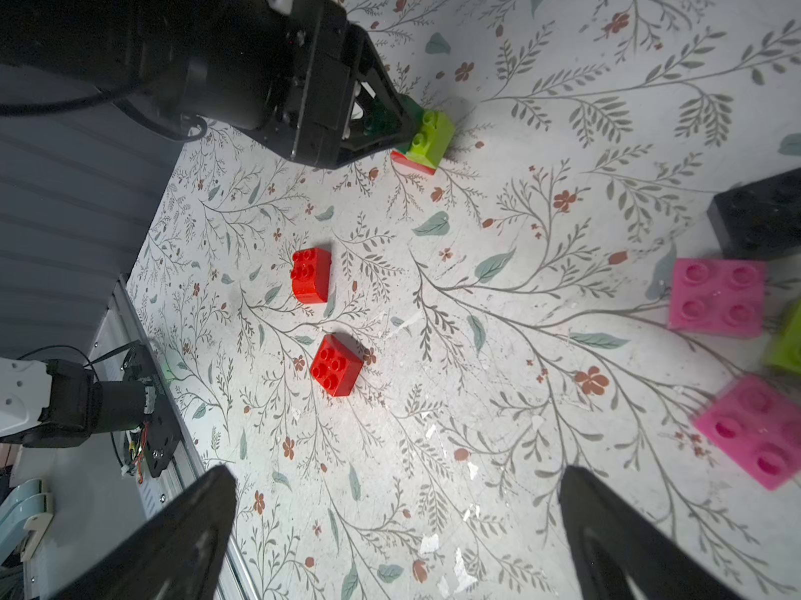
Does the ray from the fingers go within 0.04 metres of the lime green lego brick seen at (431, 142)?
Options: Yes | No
No

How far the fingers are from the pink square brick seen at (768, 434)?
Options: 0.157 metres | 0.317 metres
0.157 metres

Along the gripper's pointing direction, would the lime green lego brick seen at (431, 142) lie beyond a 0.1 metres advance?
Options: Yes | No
Yes

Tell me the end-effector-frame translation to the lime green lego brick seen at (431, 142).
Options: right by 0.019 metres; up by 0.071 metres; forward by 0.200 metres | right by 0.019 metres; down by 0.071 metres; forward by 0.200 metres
right by 0.019 metres; up by 0.071 metres; forward by 0.200 metres

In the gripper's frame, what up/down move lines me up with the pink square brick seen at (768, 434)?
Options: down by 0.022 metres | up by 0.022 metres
down by 0.022 metres

